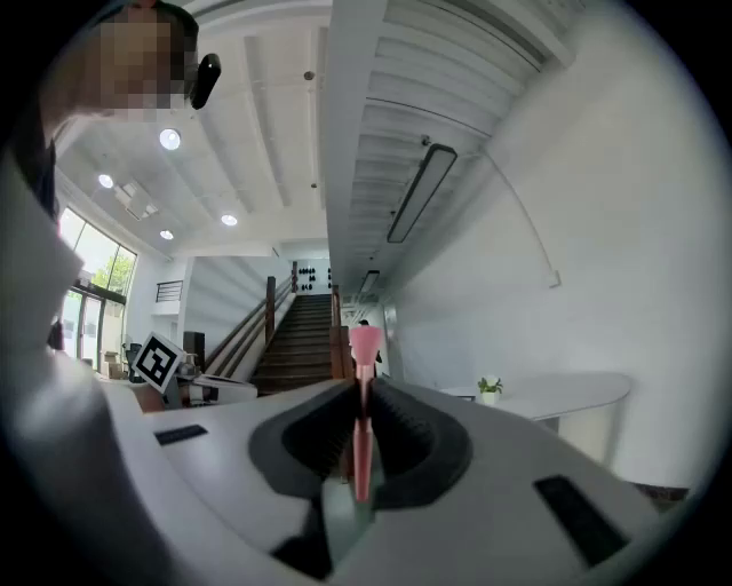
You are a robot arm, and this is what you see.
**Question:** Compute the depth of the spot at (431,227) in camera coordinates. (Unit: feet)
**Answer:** 7.3 ft

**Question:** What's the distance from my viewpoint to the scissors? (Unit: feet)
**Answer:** I can't tell, because I don't see any scissors.

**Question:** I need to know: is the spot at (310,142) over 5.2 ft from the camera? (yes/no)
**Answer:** yes

